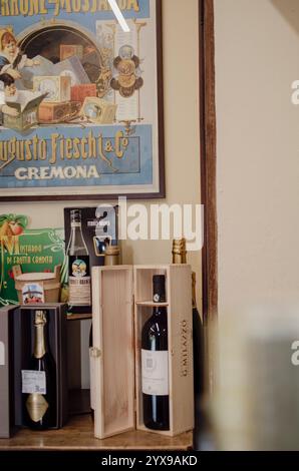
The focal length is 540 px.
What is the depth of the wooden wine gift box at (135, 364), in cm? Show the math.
Edge pixels: (139, 265), (142, 430)
Real size ≈ 37.4 cm
Size in the image = √((142 − 139)² + (430 − 265)²) = 165 px
Depth = focal length × real size ÷ size in the image = 540 × 37.4 ÷ 165 = 122.4 cm
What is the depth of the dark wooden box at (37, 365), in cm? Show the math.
Edge pixels: (40, 304), (40, 429)
Real size ≈ 29.6 cm
Size in the image = 429 − 304 = 125 px
Depth = focal length × real size ÷ size in the image = 540 × 29.6 ÷ 125 = 127.9 cm
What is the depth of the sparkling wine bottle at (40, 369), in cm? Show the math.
Edge pixels: (38, 309), (38, 429)
Real size ≈ 27.9 cm
Size in the image = 429 − 309 = 120 px
Depth = focal length × real size ÷ size in the image = 540 × 27.9 ÷ 120 = 125.5 cm
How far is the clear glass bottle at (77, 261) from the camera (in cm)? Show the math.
Edge pixels: (77, 209), (79, 312)
Real size ≈ 26.6 cm
Size in the image = √((79 − 77)² + (312 − 209)²) = 103 px
Depth = focal length × real size ÷ size in the image = 540 × 26.6 ÷ 103 = 139.5 cm
